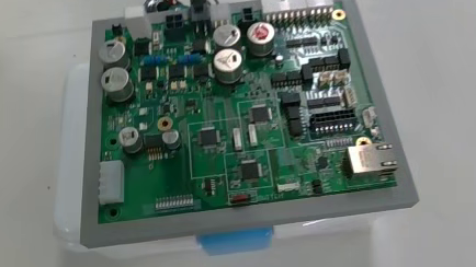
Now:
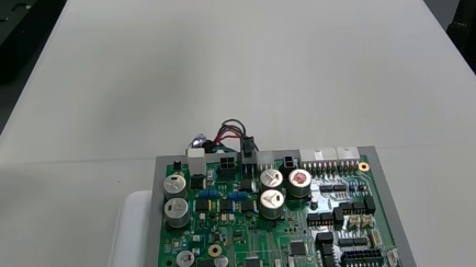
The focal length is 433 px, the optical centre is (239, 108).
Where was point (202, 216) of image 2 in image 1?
[148, 86]
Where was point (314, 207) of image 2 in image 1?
[279, 66]
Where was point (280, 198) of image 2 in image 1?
[237, 58]
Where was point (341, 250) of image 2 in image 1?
[310, 112]
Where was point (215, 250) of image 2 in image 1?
[165, 123]
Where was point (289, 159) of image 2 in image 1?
[247, 11]
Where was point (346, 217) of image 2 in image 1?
[315, 74]
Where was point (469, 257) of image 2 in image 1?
[456, 107]
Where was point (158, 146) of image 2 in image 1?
[113, 11]
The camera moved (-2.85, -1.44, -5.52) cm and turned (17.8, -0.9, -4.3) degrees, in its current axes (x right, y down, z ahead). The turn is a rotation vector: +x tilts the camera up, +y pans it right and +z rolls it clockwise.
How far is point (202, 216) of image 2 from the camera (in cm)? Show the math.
In image 1: (148, 86)
Lens distortion: small
Without the rotation = (148, 86) rotated by (-17.8, 0.9, 4.3) degrees = (149, 216)
Shift in x = 149 − 202 = -53 px
Pixels from centre = 149 − 239 = -90 px
Depth = (focal length × move right − pixels from centre × move ahead) / shift = (433 × (-2.85) − (-90) × (-5.52)) / (-53) = (-1234.05 − 496.8) / (-53) = -1730.85 / (-53) = 32.7 cm
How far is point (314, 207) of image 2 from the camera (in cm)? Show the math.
In image 1: (279, 66)
Lens distortion: small
Without the rotation = (279, 66) rotated by (-17.8, 0.9, 4.3) degrees = (285, 206)
Shift in x = 285 − 314 = -29 px
Pixels from centre = 285 − 239 = 46 px
Depth = (focal length × move right − pixels from centre × move ahead) / shift = (433 × (-2.85) − 46 × (-5.52)) / (-29) = (-1234.05 − (-253.92)) / (-29) = -980.13 / (-29) = 33.8 cm
